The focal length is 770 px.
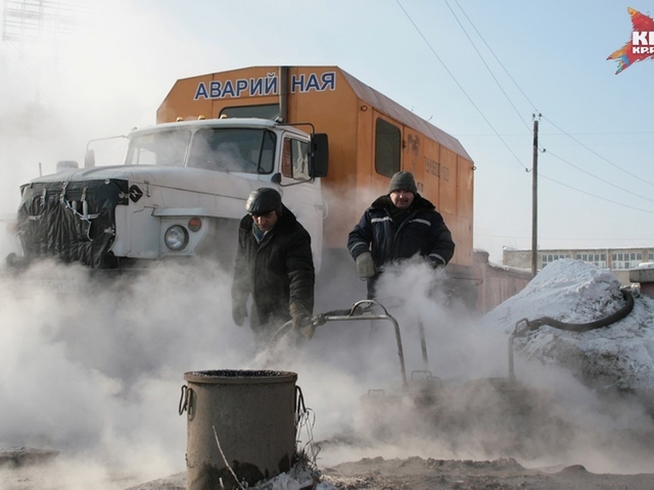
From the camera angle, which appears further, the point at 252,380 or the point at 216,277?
the point at 216,277

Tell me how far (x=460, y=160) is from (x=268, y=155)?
529 centimetres

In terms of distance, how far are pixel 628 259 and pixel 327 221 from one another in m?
59.0

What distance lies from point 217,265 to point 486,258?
12015mm

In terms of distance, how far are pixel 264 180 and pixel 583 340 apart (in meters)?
3.65

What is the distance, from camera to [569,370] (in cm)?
604

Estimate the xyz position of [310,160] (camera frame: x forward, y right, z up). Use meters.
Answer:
(8.27, -0.17, 0.91)

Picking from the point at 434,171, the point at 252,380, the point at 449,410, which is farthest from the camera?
the point at 434,171

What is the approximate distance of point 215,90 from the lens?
389 inches

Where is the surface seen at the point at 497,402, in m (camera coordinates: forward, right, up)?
(5.15, 1.14, -1.06)

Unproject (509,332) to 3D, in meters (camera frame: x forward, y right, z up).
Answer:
(6.92, 1.65, -0.79)

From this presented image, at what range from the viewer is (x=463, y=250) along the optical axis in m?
12.5

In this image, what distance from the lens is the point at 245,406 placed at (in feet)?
11.7

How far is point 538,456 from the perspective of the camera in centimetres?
499

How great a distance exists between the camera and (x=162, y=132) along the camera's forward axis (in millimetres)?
8734

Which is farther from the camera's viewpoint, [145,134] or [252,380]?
[145,134]

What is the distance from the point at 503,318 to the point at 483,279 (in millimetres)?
10181

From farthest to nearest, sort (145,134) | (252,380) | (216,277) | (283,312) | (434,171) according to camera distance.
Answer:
(434,171) > (145,134) > (216,277) > (283,312) > (252,380)

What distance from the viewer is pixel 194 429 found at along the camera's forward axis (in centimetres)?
365

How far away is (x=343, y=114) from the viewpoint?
914cm

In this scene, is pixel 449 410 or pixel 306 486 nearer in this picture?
pixel 306 486

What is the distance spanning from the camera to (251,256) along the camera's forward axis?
19.7 ft

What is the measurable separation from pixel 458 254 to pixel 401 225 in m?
5.70
